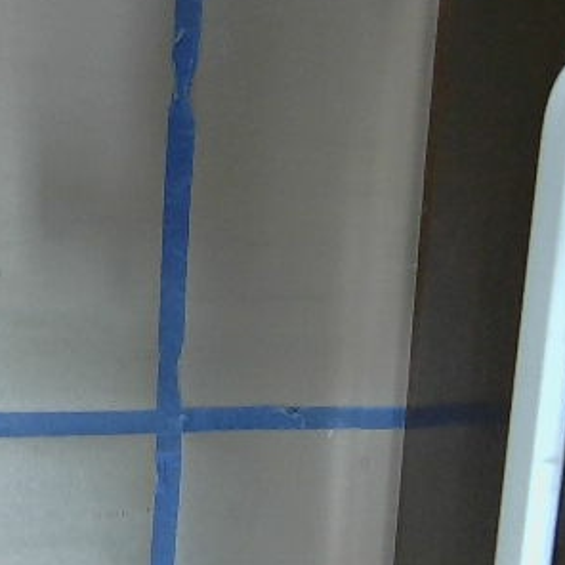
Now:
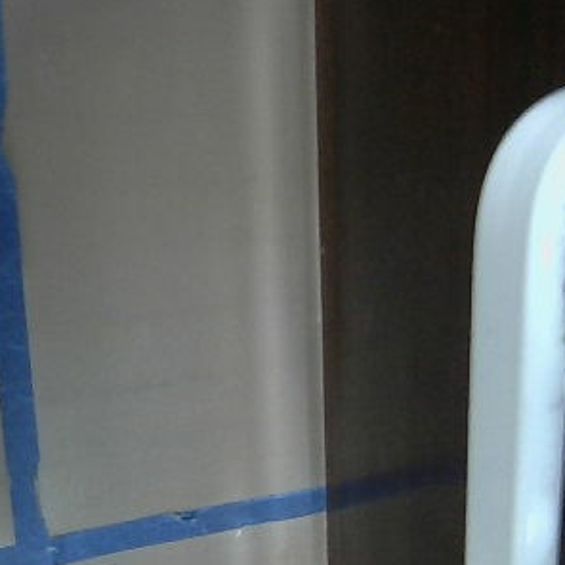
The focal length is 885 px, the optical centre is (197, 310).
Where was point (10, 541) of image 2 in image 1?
[152, 405]
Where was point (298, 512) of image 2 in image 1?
[381, 425]
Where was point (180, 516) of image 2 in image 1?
[285, 409]
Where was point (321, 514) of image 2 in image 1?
[400, 430]
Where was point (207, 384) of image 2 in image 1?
[319, 305]
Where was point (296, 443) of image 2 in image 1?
[386, 366]
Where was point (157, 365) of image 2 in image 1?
[282, 283]
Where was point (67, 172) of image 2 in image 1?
[234, 123]
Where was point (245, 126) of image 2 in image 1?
[373, 104]
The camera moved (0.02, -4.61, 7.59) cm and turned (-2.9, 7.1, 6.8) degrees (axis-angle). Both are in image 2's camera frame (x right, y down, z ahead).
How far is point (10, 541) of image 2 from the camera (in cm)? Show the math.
In image 1: (152, 405)
Lens distortion: small
Corrected for the turn = (152, 405) rotated by (2.9, -7.1, -6.8) degrees = (51, 372)
Disparity in y = 372 − 541 = -169 px
Pixels from centre = 372 − 310 = 62 px
Depth = (focal length × move down − pixels from centre × move ahead) ÷ disparity = (885 × (-4.61) − 62 × 7.59) ÷ (-169) = (-4079.85 − 470.58) ÷ (-169) = -4550.43 ÷ (-169) = 26.9 cm
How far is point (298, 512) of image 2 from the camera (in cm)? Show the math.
In image 1: (381, 425)
Lens distortion: small
Corrected for the turn = (381, 425) rotated by (2.9, -7.1, -6.8) degrees = (278, 362)
Disparity in y = 362 − 512 = -150 px
Pixels from centre = 362 − 310 = 52 px
Depth = (focal length × move down − pixels from centre × move ahead) ÷ disparity = (885 × (-4.61) − 52 × 7.59) ÷ (-150) = (-4079.85 − 394.68) ÷ (-150) = -4474.53 ÷ (-150) = 29.8 cm
